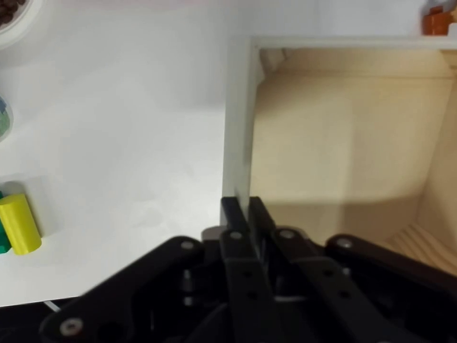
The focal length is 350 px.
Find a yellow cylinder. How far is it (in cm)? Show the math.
Location: (19, 225)
Opposite edges: (8, 195), (29, 252)
Apparent size = sqrt((29 - 8)^2 + (252 - 195)^2) = 61 px
Actual size: about 6.4 cm
Depth = focal length * actual size / apparent size = 350 * 6.4 / 61 = 36.7 cm
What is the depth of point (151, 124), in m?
0.345
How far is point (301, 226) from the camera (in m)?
0.236
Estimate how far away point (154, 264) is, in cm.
10.9
